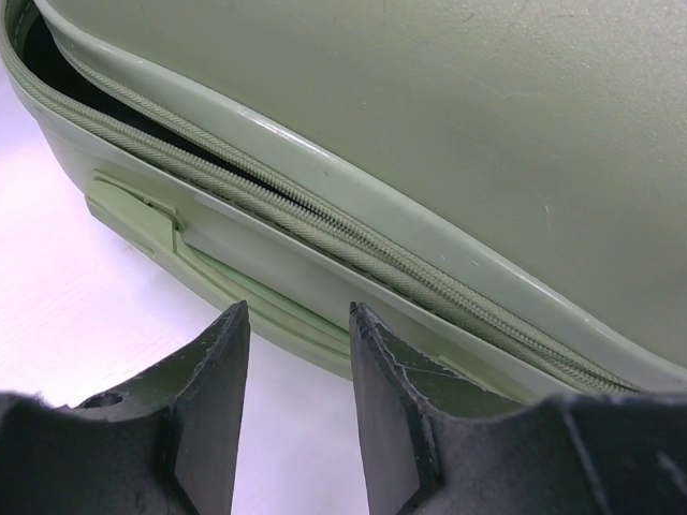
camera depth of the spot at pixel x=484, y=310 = 16cm.
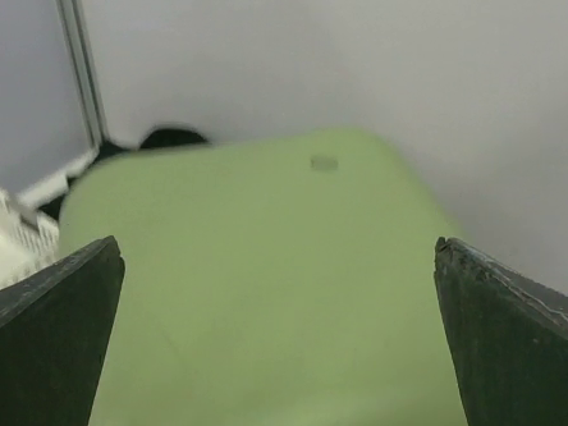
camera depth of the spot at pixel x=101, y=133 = 107cm.
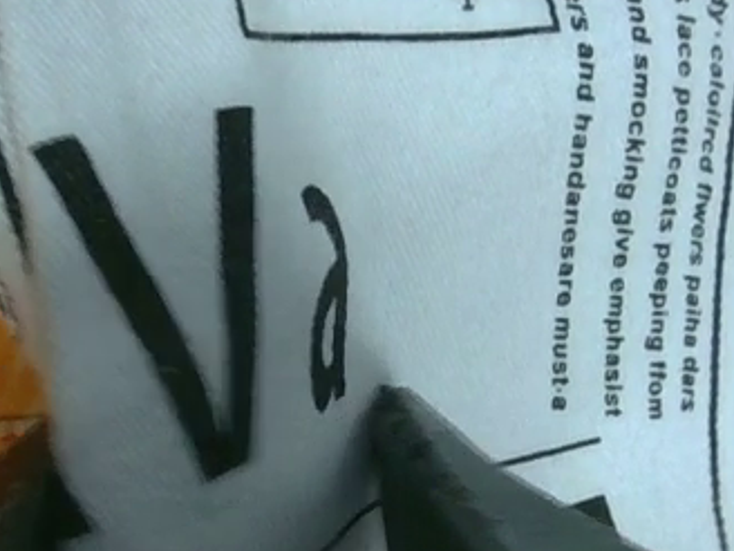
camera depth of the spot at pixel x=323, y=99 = 13cm.
